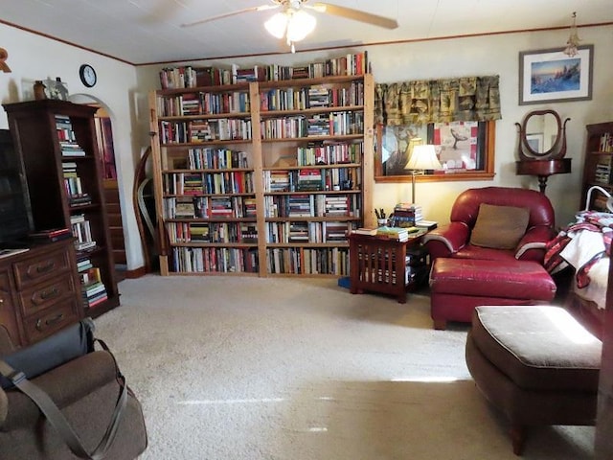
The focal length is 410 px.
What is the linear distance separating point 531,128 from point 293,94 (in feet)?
7.71

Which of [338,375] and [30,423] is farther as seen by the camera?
[338,375]

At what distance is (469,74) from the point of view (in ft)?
13.0

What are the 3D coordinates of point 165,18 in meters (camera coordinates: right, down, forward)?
(-1.10, -1.64, 3.15)

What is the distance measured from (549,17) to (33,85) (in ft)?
14.2

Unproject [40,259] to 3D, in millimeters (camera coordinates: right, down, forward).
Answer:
(-1787, 196, 2730)

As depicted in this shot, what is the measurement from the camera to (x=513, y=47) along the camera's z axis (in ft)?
12.6

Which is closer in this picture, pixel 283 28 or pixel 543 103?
pixel 283 28

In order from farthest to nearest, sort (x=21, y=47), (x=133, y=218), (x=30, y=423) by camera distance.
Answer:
(x=133, y=218)
(x=21, y=47)
(x=30, y=423)

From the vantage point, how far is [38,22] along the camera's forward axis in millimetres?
3104

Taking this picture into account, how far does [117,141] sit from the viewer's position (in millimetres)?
4328

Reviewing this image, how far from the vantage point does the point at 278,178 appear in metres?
4.29

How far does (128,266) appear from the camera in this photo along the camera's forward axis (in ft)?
14.8

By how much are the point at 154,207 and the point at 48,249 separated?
2067mm

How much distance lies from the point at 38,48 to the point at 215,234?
7.46ft

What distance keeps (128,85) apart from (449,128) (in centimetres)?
347

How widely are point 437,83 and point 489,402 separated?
10.1ft

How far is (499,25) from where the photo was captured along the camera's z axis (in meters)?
3.63

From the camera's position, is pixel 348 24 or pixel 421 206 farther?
pixel 421 206

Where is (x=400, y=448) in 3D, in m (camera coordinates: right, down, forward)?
(0.40, 0.92, 1.72)

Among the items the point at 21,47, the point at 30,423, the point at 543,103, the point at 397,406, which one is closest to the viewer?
the point at 30,423

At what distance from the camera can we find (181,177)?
4.45m

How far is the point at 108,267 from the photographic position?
3602 millimetres
